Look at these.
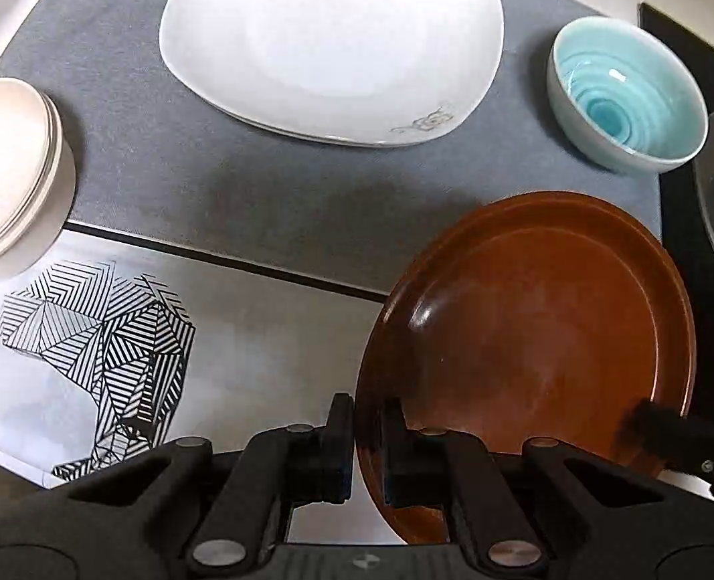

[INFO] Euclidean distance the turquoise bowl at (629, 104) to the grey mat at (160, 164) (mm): 315
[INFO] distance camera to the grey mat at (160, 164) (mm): 259
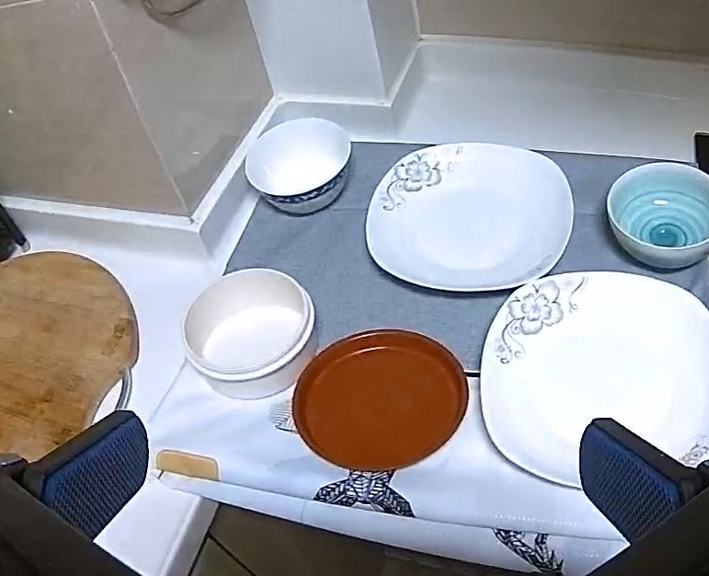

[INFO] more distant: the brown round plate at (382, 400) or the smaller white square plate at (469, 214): smaller white square plate
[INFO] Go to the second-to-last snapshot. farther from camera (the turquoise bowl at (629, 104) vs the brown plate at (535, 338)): turquoise bowl
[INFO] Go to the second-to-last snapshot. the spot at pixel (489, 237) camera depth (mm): 157
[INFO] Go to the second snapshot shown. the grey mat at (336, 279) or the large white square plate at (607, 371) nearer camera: large white square plate
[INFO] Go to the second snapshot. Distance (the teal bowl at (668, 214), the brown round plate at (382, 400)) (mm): 349
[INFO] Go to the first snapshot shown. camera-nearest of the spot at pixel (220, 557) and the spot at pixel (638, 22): spot at pixel (220, 557)
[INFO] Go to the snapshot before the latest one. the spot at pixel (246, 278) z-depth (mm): 251
